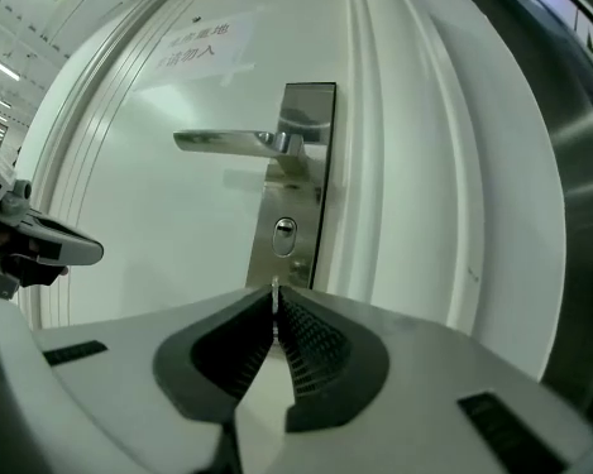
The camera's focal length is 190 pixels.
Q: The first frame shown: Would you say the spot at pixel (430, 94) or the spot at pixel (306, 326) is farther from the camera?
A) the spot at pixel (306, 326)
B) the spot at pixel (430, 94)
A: B
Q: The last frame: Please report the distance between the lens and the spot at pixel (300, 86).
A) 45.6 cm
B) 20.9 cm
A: B
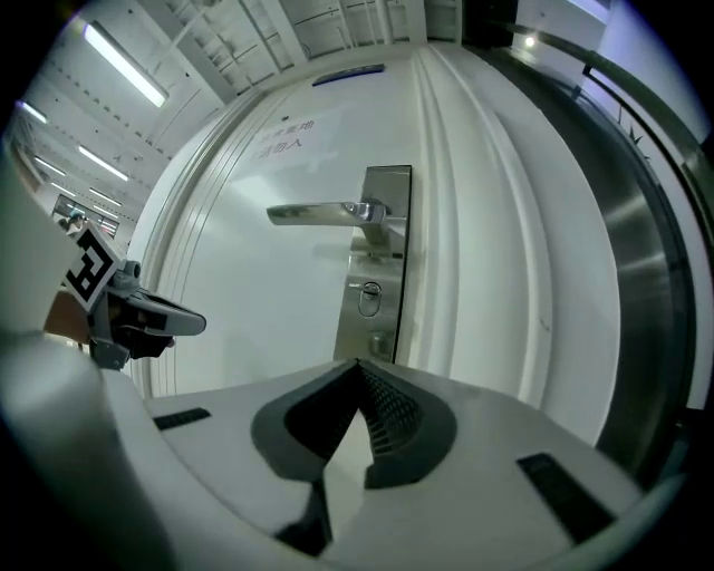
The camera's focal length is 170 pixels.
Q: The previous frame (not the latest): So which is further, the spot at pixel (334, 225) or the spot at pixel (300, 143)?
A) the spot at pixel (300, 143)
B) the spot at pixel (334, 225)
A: B
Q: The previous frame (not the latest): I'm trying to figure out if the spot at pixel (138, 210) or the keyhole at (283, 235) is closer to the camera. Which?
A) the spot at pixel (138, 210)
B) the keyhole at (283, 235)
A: B
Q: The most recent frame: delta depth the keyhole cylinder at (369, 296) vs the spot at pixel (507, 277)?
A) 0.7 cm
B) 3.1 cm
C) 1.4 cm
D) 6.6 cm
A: D
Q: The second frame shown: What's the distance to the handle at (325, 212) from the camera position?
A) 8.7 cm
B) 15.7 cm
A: B
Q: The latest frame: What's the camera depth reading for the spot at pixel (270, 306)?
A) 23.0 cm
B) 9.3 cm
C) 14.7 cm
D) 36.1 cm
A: A
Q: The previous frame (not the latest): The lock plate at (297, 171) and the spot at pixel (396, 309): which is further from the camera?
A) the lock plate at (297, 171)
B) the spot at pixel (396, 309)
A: A
